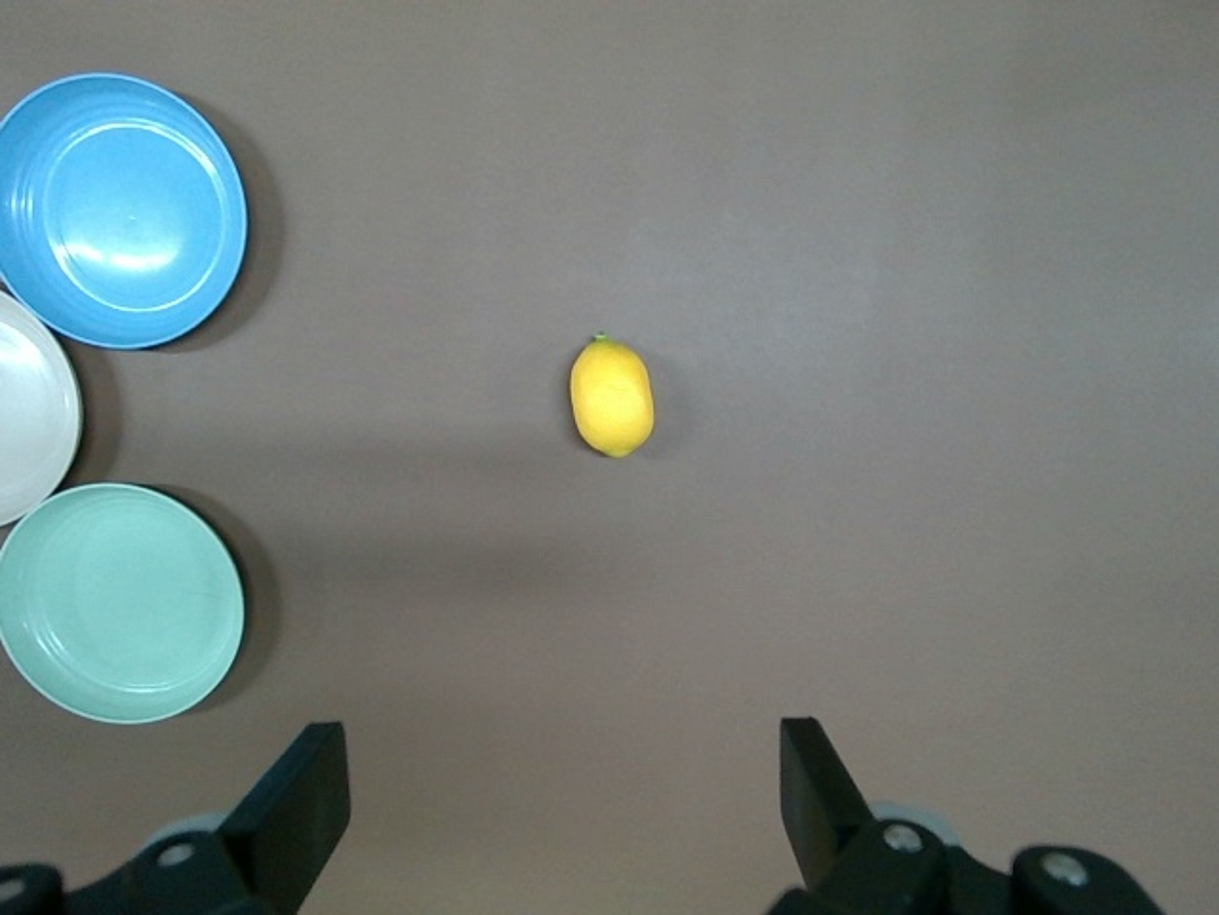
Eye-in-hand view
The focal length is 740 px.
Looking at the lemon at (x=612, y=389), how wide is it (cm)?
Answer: Approximately 6 cm.
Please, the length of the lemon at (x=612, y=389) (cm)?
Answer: around 9 cm
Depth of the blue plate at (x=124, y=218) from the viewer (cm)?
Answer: Around 56 cm.
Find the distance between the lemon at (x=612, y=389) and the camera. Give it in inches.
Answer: It's 21 in away.
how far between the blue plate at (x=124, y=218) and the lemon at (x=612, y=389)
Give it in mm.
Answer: Roughly 401 mm in a straight line.
